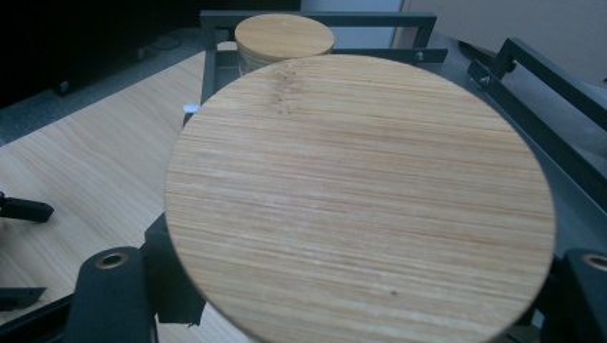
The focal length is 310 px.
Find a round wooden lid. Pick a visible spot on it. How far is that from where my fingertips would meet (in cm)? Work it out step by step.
Where the fingertips would meet: pixel (327, 189), depth: about 11.2 cm
Round wooden lid: pixel (277, 37), depth: about 18.8 cm
Forward = object depth - fingertip depth = 18.8 - 11.2 = 7.6 cm
Right of the fingertips: about -2.5 cm
Down from the fingertips: about -8.8 cm
Straight-line distance = sqrt(forward^2 + right^2 + down^2) = sqrt(7.6^2 + (-2.5)^2 + (-8.8)^2) = 11.9 cm
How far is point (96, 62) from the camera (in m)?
1.26
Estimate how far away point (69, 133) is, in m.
0.41
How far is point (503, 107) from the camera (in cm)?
28.3
